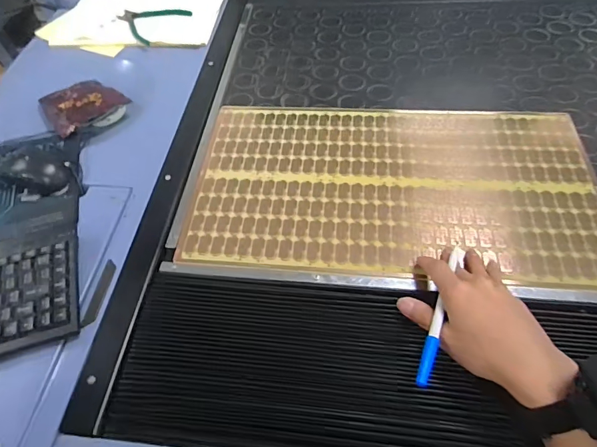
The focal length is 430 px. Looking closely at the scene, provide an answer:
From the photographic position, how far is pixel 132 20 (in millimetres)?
828

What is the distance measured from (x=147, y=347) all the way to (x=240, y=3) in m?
0.724

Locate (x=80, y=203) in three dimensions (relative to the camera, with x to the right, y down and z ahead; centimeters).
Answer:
(-29.5, -2.6, 56.8)

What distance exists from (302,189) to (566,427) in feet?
1.202

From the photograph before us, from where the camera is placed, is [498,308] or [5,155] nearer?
[498,308]

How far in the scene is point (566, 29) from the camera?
76.0 cm

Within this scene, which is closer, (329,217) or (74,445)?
(74,445)

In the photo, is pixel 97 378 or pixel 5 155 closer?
pixel 97 378

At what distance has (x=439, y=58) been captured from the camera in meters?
0.729

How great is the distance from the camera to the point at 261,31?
0.807 m

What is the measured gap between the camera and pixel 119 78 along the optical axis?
739mm

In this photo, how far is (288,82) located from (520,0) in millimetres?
486

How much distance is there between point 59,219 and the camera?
553mm

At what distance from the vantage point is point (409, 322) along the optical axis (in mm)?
435

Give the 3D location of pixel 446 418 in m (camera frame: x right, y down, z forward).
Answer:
(0.133, 0.178, 0.399)

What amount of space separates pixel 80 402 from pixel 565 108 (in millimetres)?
723

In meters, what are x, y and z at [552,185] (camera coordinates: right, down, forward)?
(0.319, -0.048, 0.562)

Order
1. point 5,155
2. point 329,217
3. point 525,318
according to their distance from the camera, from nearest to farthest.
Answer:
point 525,318 < point 329,217 < point 5,155

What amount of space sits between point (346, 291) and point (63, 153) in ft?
1.511

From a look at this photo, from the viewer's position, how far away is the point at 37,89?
0.742 meters

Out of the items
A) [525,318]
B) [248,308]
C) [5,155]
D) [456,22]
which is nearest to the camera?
[525,318]

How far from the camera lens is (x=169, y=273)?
1.637ft

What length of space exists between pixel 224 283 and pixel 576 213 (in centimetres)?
42.3
